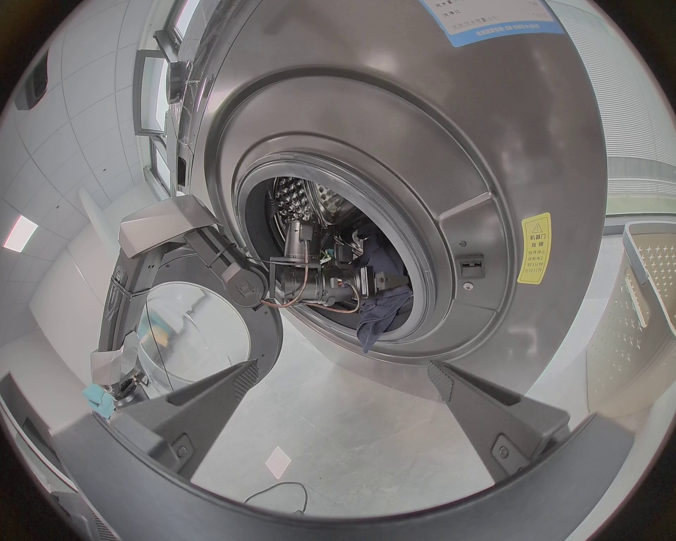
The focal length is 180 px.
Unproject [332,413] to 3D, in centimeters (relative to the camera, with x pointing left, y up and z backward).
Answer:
(2.1, -46.7, -50.4)

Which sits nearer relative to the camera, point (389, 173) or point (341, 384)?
point (389, 173)

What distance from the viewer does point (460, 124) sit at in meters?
0.066

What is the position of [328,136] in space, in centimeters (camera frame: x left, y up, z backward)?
(0.7, 9.8, -11.5)

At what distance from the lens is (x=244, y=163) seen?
180 mm

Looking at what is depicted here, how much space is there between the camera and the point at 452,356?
0.688ft

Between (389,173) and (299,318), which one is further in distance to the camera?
(299,318)

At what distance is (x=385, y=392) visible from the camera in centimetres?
48.5

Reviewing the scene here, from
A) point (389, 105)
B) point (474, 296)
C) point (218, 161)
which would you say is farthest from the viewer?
point (218, 161)

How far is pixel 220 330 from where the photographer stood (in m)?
0.366

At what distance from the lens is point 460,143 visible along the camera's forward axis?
73 mm

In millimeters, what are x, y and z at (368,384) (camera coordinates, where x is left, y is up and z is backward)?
(-98, -373, -537)

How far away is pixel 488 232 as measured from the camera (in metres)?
0.097

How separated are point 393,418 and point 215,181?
66.9cm

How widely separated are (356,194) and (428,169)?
0.182 feet

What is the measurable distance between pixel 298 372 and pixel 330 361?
0.157 m

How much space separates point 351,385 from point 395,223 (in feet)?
1.986

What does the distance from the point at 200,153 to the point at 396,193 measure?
0.879 feet

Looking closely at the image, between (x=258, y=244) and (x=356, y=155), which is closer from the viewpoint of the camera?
(x=356, y=155)

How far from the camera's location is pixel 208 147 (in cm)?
17.7

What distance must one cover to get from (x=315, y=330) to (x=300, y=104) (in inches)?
17.52

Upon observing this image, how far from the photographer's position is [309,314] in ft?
1.358

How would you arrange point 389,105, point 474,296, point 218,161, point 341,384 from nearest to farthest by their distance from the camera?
point 389,105
point 474,296
point 218,161
point 341,384
